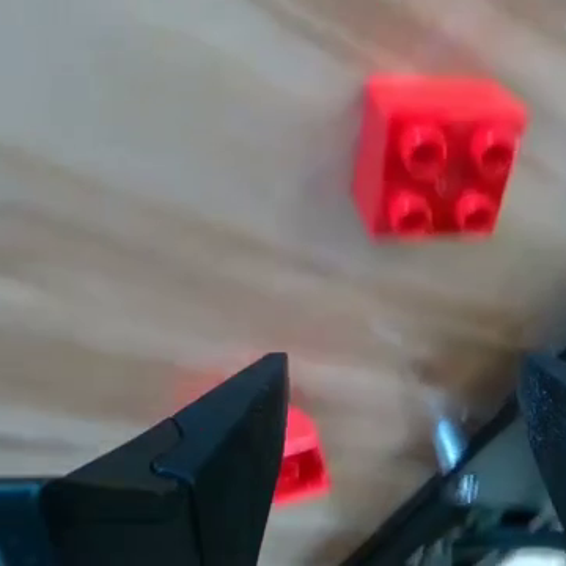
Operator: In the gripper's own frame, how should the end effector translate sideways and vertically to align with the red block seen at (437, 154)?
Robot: right: 0.6 centimetres; up: 4.3 centimetres
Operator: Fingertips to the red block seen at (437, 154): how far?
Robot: roughly 4.8 centimetres
